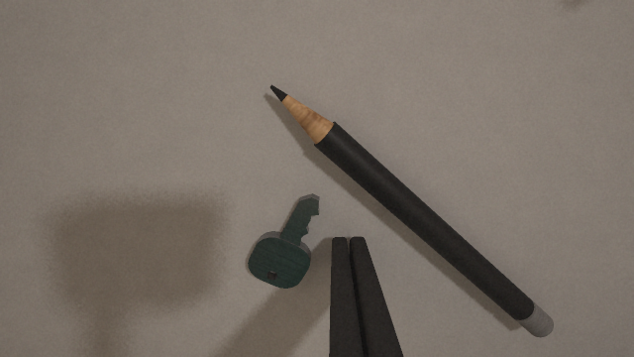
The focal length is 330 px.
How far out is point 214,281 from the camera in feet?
0.401

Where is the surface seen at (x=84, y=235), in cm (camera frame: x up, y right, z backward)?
(-2.0, -8.3, -11.8)

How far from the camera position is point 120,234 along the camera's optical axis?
117 mm

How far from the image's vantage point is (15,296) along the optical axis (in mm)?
135

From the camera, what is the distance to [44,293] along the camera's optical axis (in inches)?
5.22

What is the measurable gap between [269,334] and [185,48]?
0.108 metres

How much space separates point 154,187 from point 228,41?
0.053 metres

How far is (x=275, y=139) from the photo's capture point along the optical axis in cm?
9.7

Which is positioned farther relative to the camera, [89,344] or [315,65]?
[89,344]

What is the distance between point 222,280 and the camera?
122 mm

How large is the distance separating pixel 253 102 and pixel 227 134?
0.013 metres

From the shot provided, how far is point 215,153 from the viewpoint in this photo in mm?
100

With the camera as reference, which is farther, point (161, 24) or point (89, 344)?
point (89, 344)

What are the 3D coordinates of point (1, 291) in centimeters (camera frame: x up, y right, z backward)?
(-4.6, -12.9, -13.4)

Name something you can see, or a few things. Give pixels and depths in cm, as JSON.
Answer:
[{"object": "key", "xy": [285, 248], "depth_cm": 10.9}, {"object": "pen", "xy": [417, 215], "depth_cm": 9.4}]

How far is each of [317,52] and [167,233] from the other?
0.079 meters

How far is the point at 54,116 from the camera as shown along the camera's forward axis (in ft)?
0.326
